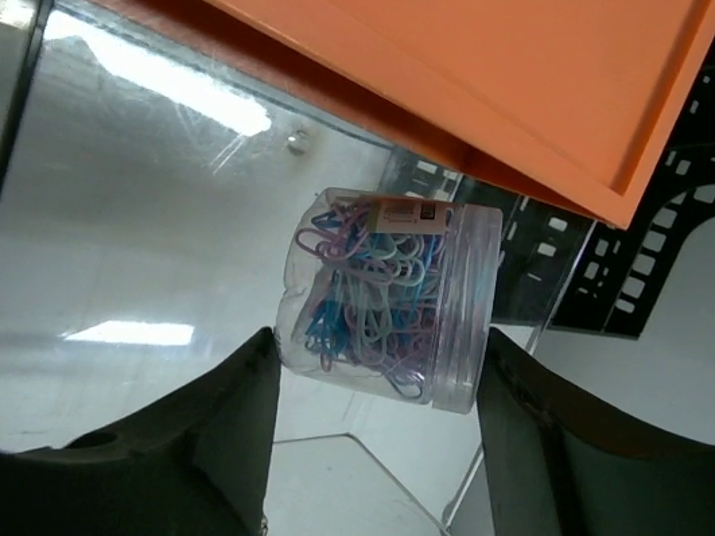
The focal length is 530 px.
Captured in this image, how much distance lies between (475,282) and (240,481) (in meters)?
0.07

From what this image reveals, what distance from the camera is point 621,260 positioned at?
0.41 metres

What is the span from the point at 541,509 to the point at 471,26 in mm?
83

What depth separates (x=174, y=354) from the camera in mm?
260

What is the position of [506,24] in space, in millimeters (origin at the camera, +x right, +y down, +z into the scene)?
(28, -46, 98)

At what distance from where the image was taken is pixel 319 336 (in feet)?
0.42

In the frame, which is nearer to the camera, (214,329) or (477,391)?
(477,391)

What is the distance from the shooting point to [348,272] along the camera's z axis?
0.13m

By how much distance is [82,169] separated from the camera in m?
0.20

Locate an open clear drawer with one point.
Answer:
(349, 494)

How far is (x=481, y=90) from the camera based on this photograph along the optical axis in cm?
10.1

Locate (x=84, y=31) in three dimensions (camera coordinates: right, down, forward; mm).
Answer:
(-96, -83, 187)

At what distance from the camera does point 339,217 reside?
136 millimetres

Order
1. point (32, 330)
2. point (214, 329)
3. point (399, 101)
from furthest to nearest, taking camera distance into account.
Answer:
point (214, 329)
point (32, 330)
point (399, 101)

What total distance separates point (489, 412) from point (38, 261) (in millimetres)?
178

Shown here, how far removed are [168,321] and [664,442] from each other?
225 millimetres

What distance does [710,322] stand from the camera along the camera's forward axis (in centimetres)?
45.3

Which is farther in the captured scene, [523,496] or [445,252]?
[445,252]
